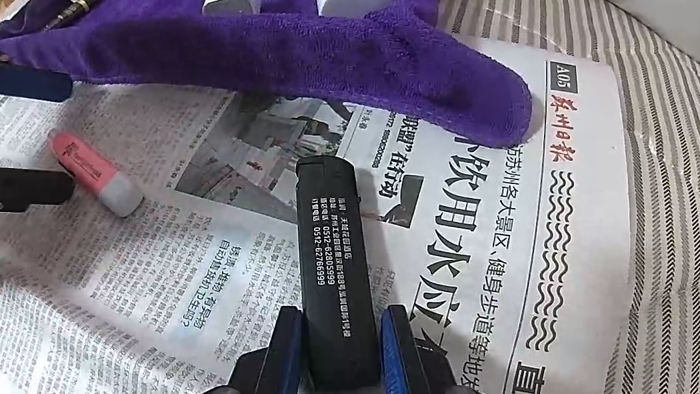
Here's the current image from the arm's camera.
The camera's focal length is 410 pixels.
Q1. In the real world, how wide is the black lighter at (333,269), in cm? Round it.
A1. About 2 centimeters across.

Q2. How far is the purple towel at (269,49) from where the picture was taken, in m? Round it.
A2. Depth: 0.16 meters.

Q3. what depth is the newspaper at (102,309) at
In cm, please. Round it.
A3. The depth is 13 centimeters.

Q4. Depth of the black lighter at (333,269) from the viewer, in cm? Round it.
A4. It's roughly 13 centimeters from the lens.

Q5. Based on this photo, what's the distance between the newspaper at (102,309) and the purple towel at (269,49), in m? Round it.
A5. Approximately 0.12 meters.

